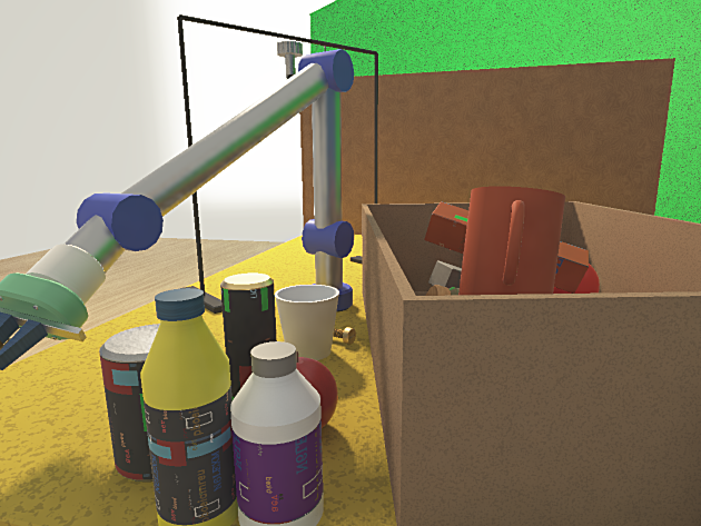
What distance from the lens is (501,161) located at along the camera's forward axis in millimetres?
1416

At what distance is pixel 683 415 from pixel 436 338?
0.166 meters

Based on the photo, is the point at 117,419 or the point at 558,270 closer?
the point at 117,419

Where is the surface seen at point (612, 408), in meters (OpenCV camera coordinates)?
(0.163, 0.091, 0.287)

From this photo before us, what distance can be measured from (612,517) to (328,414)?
0.736 ft

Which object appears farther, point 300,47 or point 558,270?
point 300,47

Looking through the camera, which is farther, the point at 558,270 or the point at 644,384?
the point at 558,270

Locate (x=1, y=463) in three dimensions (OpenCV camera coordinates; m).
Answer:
(-0.299, 0.172, 0.395)

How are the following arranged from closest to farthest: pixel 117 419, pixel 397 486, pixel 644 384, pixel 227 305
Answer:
1. pixel 644 384
2. pixel 397 486
3. pixel 117 419
4. pixel 227 305

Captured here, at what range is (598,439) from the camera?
0.291 m

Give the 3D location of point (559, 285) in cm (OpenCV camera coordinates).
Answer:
(25.6, 2.7, 56.6)

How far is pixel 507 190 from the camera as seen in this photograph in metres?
0.391

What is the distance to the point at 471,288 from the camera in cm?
41.0

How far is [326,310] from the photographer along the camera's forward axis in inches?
22.54

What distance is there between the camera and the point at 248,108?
2.041 feet

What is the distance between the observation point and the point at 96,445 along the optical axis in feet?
1.372

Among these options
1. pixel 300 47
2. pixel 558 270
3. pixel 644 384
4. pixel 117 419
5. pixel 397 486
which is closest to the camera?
pixel 644 384

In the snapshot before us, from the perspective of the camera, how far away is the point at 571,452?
0.961ft

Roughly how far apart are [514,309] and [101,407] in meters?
0.433

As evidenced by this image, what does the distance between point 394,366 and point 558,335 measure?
0.357 feet

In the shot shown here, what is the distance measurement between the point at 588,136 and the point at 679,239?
874 millimetres

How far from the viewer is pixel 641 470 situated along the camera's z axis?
29.7 cm

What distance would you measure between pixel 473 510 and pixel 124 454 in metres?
0.266
